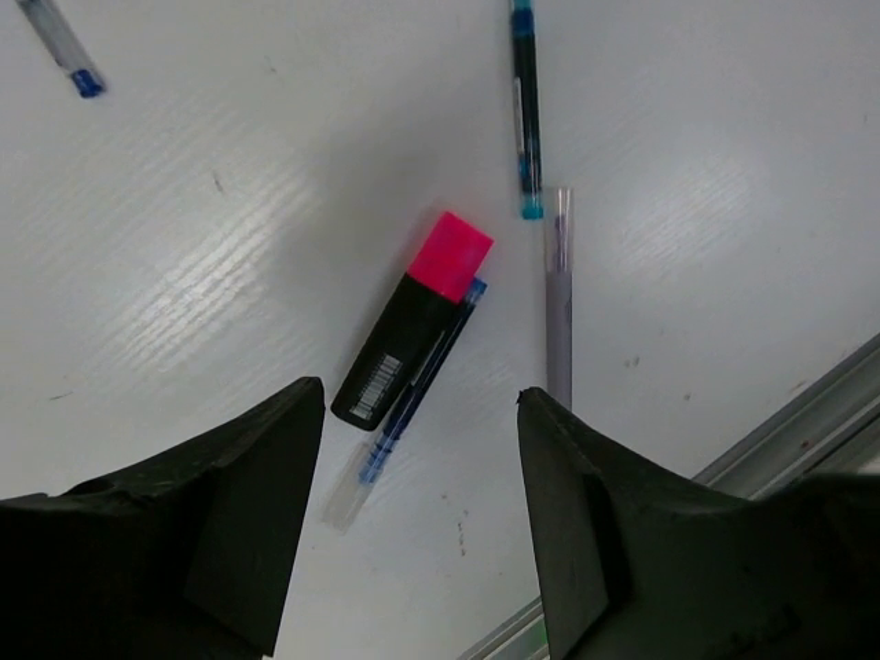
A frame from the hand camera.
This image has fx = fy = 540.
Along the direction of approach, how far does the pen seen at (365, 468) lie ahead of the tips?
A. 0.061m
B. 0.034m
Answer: B.
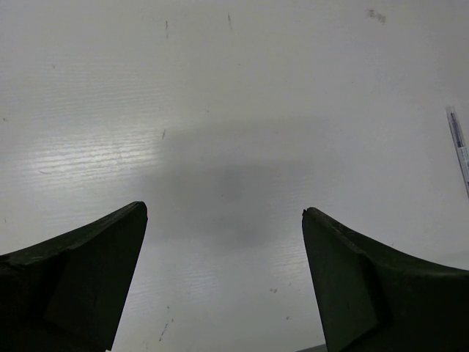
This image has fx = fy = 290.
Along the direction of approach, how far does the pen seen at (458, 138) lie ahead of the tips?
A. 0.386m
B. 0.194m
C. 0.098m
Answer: B.
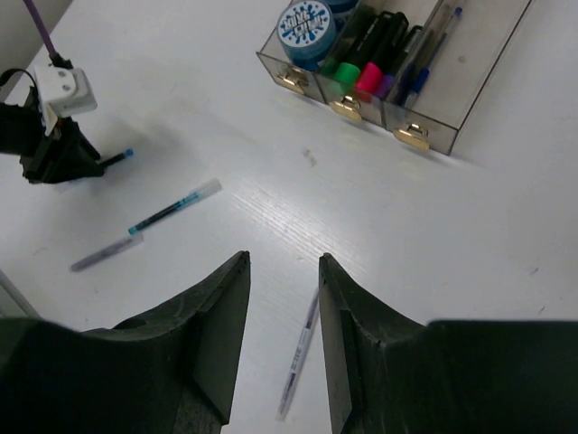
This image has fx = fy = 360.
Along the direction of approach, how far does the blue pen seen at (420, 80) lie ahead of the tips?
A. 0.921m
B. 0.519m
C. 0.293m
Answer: C.
